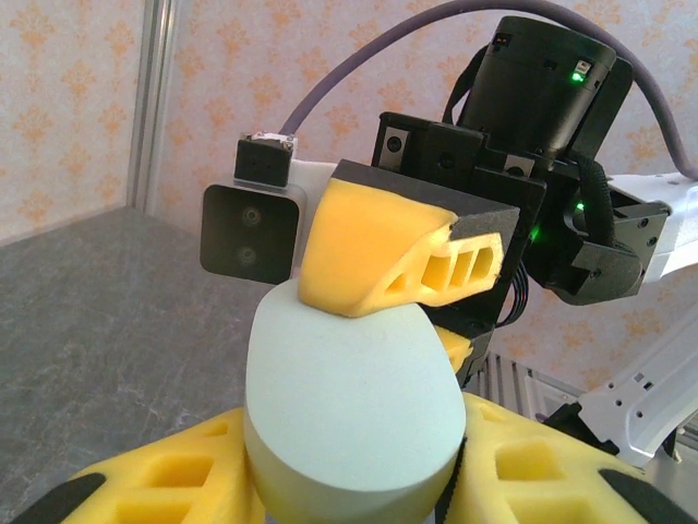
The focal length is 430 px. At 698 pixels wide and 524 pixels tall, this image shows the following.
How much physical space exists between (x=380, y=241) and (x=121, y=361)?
48.9 centimetres

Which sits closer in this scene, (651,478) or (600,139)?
(600,139)

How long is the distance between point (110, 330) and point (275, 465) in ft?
1.774

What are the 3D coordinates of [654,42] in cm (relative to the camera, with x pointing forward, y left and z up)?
(54.9, -40.1, 28.5)

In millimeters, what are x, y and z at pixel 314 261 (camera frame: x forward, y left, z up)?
(94, 6, 0)

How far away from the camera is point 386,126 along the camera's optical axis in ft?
0.543

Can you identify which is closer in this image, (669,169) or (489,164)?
(489,164)

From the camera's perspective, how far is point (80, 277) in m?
0.589

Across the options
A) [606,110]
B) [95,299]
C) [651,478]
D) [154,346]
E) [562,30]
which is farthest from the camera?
[651,478]

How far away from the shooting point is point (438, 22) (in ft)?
1.992

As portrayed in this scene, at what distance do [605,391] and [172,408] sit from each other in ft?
1.445

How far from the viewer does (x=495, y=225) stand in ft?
0.373

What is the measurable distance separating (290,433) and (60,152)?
2.429 ft

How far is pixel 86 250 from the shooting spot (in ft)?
2.119

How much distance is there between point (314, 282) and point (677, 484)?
2.569 feet

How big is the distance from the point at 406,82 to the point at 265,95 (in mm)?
234

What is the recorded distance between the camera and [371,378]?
7.7cm

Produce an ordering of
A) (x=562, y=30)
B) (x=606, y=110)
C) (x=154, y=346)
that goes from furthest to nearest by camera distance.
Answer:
1. (x=154, y=346)
2. (x=606, y=110)
3. (x=562, y=30)

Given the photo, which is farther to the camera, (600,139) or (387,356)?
(600,139)

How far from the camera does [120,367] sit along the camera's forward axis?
48.1cm

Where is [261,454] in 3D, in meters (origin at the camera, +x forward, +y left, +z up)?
(0.066, 0.013, -0.030)

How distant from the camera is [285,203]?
17.2 cm

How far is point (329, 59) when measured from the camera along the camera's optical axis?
665 millimetres
